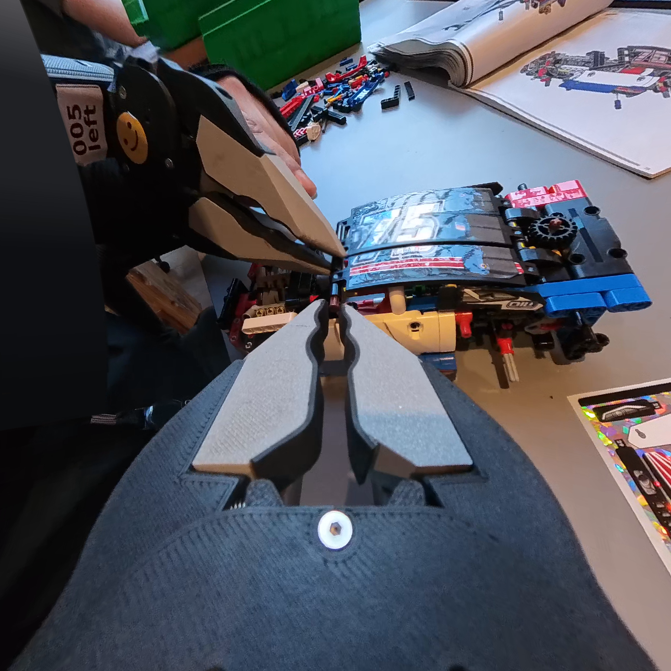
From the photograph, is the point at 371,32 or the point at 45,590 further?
the point at 371,32

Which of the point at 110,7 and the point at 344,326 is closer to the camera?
the point at 344,326

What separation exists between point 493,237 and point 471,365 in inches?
3.00

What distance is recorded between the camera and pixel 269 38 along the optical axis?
0.489 metres

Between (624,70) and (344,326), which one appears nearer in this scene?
(344,326)

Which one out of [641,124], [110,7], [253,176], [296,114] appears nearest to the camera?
[253,176]

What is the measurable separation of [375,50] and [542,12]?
0.248 m

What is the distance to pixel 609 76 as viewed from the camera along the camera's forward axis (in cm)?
27.6

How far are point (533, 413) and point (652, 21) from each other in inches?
17.96

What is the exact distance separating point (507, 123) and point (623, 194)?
5.61 inches

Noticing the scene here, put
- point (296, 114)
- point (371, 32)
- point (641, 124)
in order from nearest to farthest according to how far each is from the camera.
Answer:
point (641, 124) → point (296, 114) → point (371, 32)

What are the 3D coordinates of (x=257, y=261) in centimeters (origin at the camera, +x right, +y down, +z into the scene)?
(-4.8, -4.6, 17.5)

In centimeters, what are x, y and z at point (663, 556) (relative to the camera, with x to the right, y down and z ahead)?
(13.3, 9.0, 11.7)

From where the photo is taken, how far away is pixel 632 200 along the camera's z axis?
0.205m

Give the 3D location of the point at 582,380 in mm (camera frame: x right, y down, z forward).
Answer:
(135, 24, 157)

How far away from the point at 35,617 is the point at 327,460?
159 mm

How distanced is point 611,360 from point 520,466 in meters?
0.145

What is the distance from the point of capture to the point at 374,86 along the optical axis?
0.407 m

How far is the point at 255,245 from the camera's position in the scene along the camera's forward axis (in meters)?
0.166

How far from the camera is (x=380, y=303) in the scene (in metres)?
0.151

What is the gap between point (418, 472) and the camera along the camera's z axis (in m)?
0.064

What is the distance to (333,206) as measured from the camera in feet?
0.994

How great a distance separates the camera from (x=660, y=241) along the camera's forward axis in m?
0.184
